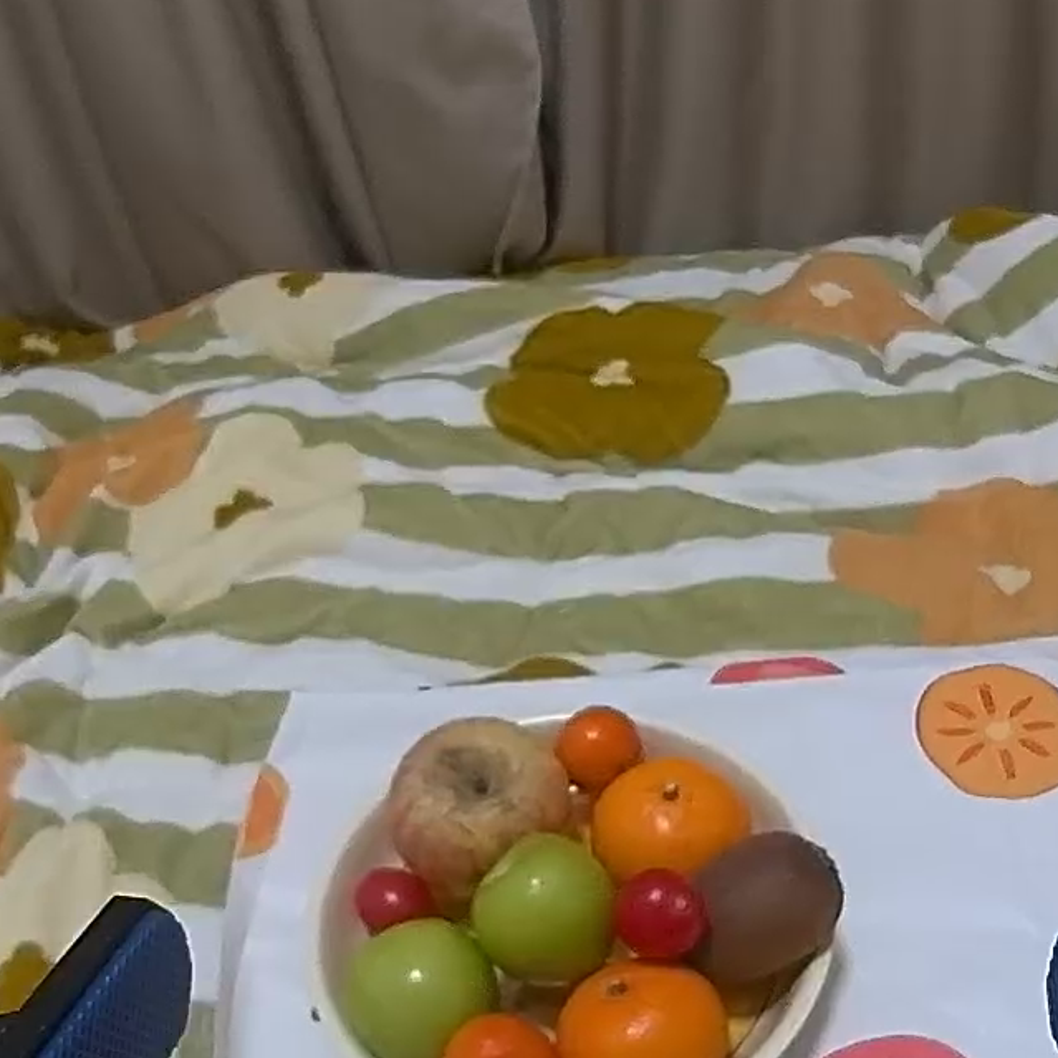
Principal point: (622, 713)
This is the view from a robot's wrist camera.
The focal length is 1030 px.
What are the coordinates, in cm, of the kiwi in a camera-centered frame with axes x right, y down, z forward?
[5.0, 9.2, 33.4]

Compute the position of the red apple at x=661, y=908 relative to the camera in cm. Axis convention: x right, y down, z forward.
[1.2, 9.3, 32.2]

